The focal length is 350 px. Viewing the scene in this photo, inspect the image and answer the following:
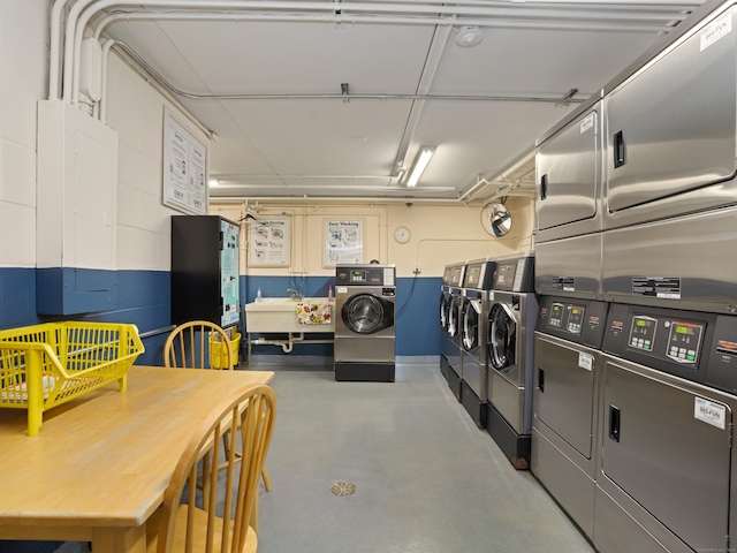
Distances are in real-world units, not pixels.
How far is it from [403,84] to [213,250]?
183 cm

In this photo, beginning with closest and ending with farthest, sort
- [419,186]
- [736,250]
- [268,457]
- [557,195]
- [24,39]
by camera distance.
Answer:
[736,250] → [24,39] → [557,195] → [268,457] → [419,186]

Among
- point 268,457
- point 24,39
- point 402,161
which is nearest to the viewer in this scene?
point 24,39

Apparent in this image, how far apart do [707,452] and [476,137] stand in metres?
2.83

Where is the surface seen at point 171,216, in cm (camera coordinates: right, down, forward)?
(-150, -46, 264)

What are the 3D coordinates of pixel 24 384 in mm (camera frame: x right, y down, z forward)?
(-1331, 417, 1342)

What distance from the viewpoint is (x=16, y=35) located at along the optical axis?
1.49m

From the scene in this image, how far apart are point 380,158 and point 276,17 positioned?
2.15 m

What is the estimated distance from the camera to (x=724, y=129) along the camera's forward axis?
111 cm

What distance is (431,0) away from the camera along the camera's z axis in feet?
5.31

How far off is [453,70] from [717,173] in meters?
1.62

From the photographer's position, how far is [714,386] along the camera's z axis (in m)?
1.13

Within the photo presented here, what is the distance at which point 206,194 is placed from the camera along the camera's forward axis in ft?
10.4

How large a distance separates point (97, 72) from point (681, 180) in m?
2.72

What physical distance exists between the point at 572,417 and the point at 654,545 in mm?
602

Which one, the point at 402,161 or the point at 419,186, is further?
the point at 419,186

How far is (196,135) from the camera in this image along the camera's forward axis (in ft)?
9.79

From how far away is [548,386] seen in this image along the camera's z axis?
2102 mm

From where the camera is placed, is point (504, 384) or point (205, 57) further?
point (504, 384)

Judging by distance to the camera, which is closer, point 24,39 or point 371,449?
point 24,39

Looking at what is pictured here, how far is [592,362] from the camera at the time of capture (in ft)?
5.61

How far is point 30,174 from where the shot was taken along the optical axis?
5.12 ft

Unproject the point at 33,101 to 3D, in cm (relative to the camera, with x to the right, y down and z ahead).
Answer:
(-152, -79, 157)
